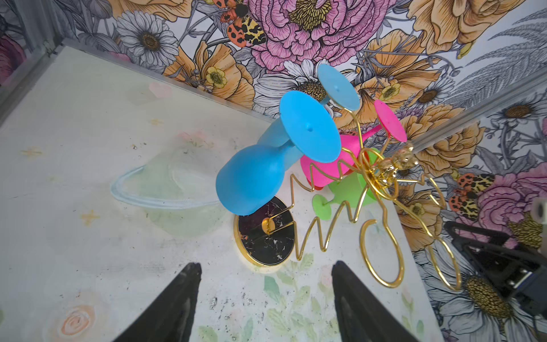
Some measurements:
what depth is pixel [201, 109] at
Approx. 20.5 inches.
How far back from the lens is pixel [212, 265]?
Approx. 14.5 inches.
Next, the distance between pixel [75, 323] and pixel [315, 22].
Approx. 25.7 inches.
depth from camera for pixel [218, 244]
Approx. 15.4 inches.
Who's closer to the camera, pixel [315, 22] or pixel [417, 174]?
Pixel [315, 22].
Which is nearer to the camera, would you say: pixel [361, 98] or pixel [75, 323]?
Pixel [75, 323].
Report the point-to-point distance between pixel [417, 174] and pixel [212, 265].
Approx. 34.9 inches.
